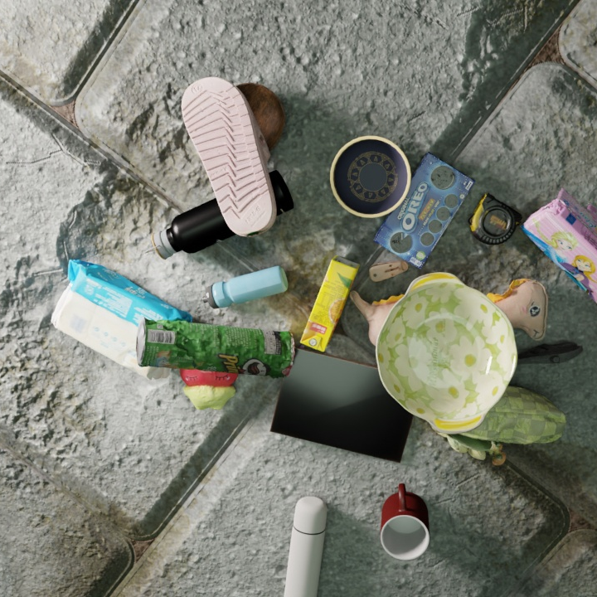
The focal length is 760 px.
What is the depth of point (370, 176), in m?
1.052
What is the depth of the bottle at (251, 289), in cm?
114.4
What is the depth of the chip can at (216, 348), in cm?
110.8
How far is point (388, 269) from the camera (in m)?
1.105
